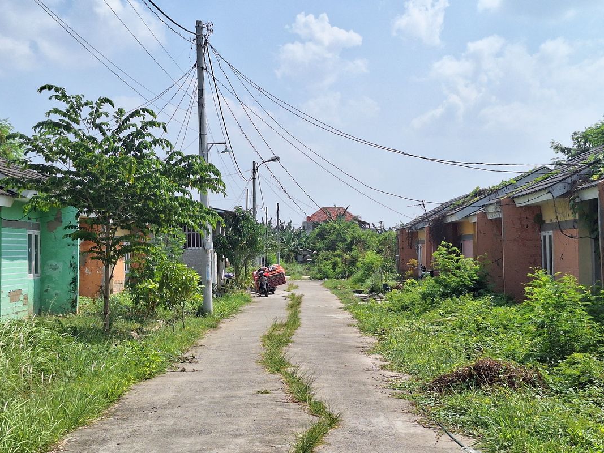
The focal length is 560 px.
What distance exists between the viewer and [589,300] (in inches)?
407

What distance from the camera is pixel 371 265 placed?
3254 centimetres

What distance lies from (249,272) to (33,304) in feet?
48.9

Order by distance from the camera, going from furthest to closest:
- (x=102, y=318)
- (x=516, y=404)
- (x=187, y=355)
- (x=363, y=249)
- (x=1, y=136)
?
(x=363, y=249) → (x=1, y=136) → (x=102, y=318) → (x=187, y=355) → (x=516, y=404)

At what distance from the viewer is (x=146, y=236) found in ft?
37.7

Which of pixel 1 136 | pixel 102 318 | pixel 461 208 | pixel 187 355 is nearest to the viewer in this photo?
pixel 187 355

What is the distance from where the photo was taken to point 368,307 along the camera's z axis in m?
18.6

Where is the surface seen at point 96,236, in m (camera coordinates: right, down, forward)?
(-3.95, 0.19, 10.73)

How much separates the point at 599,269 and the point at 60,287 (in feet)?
42.0

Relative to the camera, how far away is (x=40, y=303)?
14256mm

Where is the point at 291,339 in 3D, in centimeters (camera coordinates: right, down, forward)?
(-23, 240, 1190)

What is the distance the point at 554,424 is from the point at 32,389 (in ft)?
18.7

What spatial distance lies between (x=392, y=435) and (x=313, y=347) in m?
5.62

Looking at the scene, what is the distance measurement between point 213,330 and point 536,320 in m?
7.87

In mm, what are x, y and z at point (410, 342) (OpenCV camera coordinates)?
(2050, 2186, 10627)

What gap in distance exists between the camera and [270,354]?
9.69 metres

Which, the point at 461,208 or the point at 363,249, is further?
the point at 363,249

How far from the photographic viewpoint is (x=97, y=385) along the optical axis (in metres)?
6.89

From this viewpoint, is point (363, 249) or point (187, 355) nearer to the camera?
point (187, 355)

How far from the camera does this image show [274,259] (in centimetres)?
4844

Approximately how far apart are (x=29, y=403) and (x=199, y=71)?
1231cm

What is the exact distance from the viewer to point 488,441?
514 cm

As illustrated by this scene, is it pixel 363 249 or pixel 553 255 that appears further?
pixel 363 249
